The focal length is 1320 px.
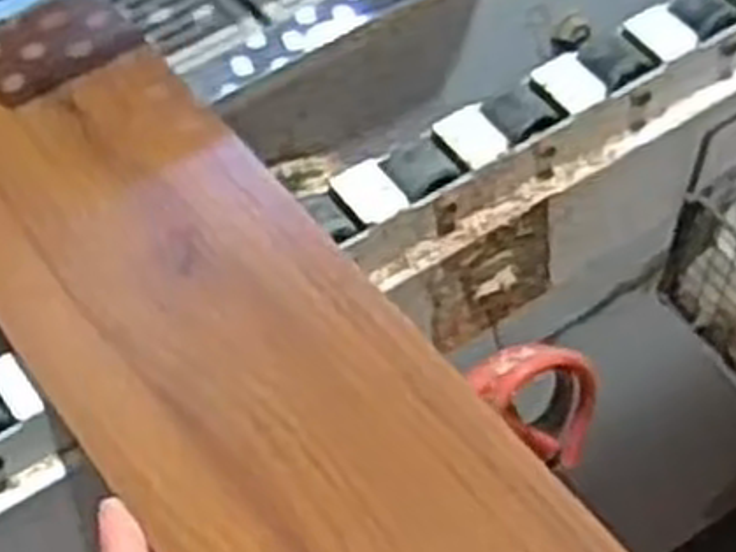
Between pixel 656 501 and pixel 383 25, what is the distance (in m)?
0.75

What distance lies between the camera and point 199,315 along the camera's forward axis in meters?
0.48

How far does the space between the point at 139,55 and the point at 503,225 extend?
0.17 m

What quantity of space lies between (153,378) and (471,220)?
15.8cm

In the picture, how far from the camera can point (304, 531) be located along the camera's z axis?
0.41m

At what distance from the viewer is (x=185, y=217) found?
20.13 inches

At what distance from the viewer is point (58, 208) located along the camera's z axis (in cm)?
52.1

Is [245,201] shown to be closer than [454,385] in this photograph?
No

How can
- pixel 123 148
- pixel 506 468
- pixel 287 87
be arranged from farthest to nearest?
pixel 287 87 → pixel 123 148 → pixel 506 468

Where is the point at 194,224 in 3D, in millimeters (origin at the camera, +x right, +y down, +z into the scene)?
(-65, -19, 507)

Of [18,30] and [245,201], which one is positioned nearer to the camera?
[245,201]

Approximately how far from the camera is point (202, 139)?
541 millimetres

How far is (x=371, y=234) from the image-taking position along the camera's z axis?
527 millimetres

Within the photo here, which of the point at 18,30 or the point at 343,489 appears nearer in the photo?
the point at 343,489

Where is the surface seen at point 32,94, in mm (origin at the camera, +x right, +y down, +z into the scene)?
(-140, -75, 575)

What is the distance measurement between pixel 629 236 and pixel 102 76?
0.40 metres

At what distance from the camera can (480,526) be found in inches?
16.02

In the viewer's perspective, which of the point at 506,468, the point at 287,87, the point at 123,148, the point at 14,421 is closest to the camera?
the point at 506,468

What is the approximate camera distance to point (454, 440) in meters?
0.43

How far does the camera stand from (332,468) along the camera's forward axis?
42.7cm

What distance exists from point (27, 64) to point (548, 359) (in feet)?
0.86

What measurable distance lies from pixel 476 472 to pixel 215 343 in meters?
0.11

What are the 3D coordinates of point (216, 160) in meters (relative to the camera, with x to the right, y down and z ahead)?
(-0.059, -0.044, 0.530)
